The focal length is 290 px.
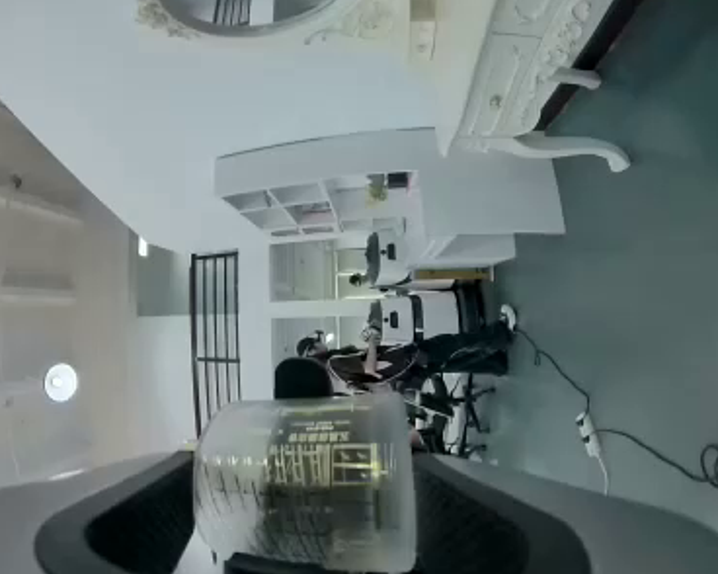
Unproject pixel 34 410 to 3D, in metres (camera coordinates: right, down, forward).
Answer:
(-4.035, 1.566, 2.153)

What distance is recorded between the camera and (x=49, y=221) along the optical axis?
268.6 centimetres

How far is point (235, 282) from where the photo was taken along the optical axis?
387.6cm

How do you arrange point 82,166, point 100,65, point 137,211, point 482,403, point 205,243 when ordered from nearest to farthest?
1. point 100,65
2. point 82,166
3. point 137,211
4. point 482,403
5. point 205,243

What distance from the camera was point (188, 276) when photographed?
3.93m

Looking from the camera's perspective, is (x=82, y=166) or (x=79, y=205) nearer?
(x=82, y=166)

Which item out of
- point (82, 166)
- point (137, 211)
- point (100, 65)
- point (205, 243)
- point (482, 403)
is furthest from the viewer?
point (205, 243)

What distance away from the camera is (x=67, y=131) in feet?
3.13

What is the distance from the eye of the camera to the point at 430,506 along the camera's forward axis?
86 millimetres

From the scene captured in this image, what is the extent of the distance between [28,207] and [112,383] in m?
2.86

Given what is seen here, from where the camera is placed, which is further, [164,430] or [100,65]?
[164,430]

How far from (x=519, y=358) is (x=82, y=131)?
3017mm

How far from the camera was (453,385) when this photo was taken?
3025mm

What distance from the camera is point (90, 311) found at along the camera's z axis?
3196mm

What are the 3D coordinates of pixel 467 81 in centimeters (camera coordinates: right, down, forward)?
(27.5, -48.8, 63.6)

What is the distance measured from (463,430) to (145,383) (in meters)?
4.56

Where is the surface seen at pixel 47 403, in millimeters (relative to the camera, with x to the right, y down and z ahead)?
(-3994, 1513, 2363)

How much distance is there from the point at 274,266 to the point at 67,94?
308.2 centimetres

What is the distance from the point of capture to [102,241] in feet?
11.40

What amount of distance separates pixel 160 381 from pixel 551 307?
488.5 centimetres

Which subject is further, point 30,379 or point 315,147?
point 30,379

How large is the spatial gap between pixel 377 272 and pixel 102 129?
8.171ft

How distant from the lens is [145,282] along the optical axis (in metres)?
3.93
